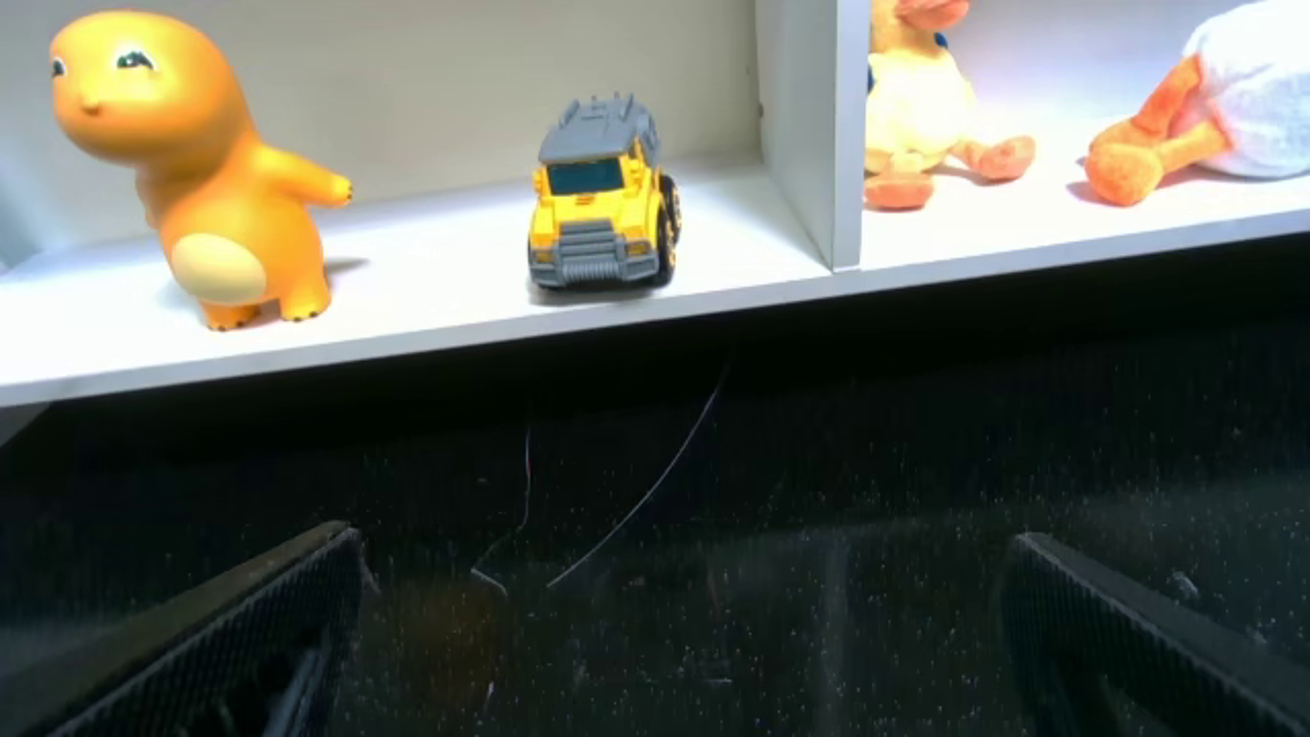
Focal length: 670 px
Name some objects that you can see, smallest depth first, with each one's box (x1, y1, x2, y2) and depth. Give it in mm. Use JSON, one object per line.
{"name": "orange dinosaur figurine", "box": [51, 10, 352, 332], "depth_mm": 251}
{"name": "yellow toy truck", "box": [528, 94, 682, 291], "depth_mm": 276}
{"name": "white orange plush toy", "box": [1085, 0, 1310, 207], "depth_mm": 295}
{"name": "yellow duck plush toy", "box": [864, 0, 1036, 209], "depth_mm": 345}

